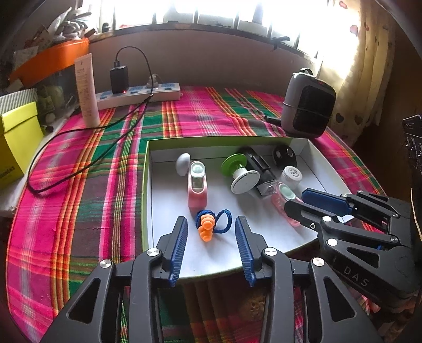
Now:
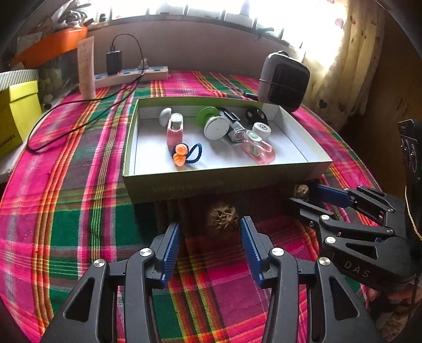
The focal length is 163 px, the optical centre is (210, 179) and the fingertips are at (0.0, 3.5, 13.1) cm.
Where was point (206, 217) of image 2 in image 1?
[239, 304]
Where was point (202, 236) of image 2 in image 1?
[233, 315]
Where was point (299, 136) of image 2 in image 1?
[327, 175]
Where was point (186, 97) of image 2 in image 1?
[207, 136]
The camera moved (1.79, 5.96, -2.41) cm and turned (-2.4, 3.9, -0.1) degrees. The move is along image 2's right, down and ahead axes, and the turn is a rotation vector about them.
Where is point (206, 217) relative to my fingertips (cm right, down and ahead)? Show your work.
In image 1: (239, 304)
Lens distortion: too large to triangulate
Depth ≈ 11.8 cm
Right of the camera = (x - centre x) × depth / focal length = (206 - 210) × 11.8 / 163 = -0.3 cm
Down from the camera = (y - centre y) × depth / focal length = (217 - 179) × 11.8 / 163 = 2.8 cm
From the fingertips = (right, down, depth) - fingertips = (-0.3, 2.8, 11.8) - (0.0, 3.5, 13.1) = (-0.3, -0.7, -1.3) cm
Between the fingers? yes
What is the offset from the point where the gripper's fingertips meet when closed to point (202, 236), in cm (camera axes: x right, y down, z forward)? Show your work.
In image 1: (233, 315)
Lens distortion: too large to triangulate
Depth ≈ 12.6 cm
Right of the camera ≈ -0.7 cm
Down from the camera ≈ 4.6 cm
From the fingertips = (right, down, depth) - fingertips = (-0.7, 4.6, 12.6) - (0.0, 3.5, 13.1) = (-0.7, 1.1, -0.5) cm
Between the fingers? yes
